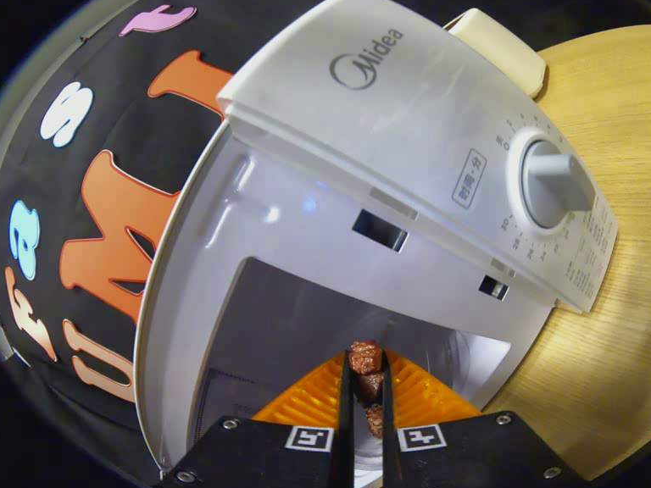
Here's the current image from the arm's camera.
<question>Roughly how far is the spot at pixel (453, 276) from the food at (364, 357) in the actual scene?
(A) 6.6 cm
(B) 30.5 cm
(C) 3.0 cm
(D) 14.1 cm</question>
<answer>A</answer>
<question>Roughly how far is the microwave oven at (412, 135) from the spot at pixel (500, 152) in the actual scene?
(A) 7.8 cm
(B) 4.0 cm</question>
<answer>B</answer>
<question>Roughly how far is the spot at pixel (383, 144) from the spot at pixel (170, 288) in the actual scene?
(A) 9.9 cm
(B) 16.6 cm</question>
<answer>A</answer>
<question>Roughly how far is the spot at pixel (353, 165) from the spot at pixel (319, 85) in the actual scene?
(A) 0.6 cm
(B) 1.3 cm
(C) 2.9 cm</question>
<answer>C</answer>
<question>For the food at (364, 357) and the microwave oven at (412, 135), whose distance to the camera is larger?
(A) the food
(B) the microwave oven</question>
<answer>A</answer>
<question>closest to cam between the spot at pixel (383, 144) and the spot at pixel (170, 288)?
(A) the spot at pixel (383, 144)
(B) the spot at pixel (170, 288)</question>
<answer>A</answer>
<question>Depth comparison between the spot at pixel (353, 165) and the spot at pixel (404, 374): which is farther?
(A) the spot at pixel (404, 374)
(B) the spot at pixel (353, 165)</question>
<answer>A</answer>
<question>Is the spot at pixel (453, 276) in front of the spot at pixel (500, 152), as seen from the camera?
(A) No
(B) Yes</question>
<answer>A</answer>
